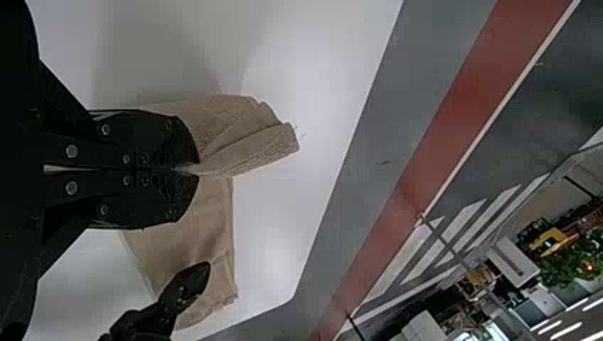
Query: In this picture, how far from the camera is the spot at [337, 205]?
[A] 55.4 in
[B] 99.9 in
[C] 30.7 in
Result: B
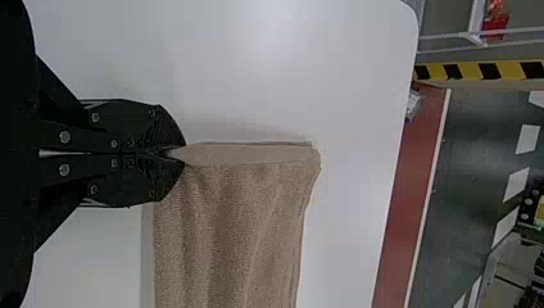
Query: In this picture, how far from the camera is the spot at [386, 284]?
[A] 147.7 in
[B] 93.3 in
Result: B
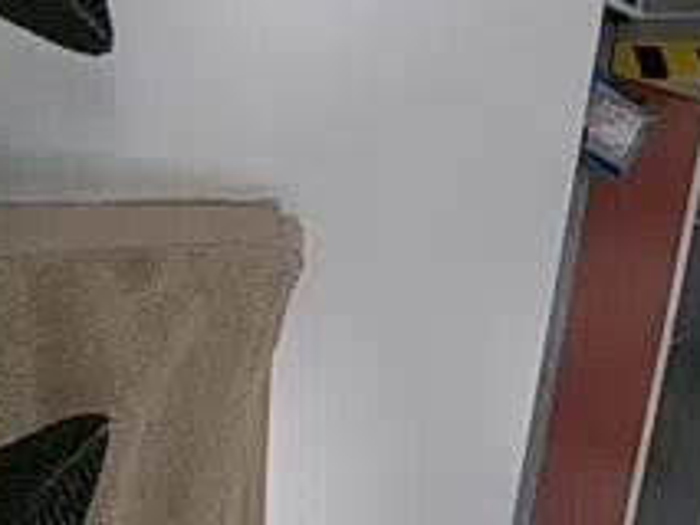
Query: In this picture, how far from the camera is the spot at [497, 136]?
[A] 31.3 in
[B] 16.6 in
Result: B
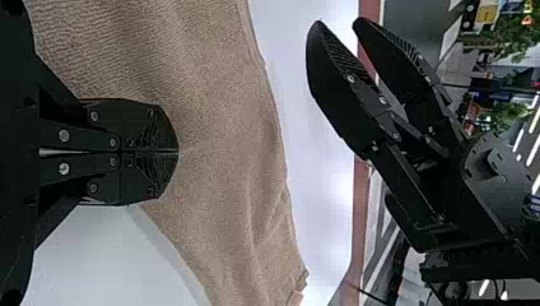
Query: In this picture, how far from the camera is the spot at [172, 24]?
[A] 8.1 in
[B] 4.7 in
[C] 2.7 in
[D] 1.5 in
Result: A
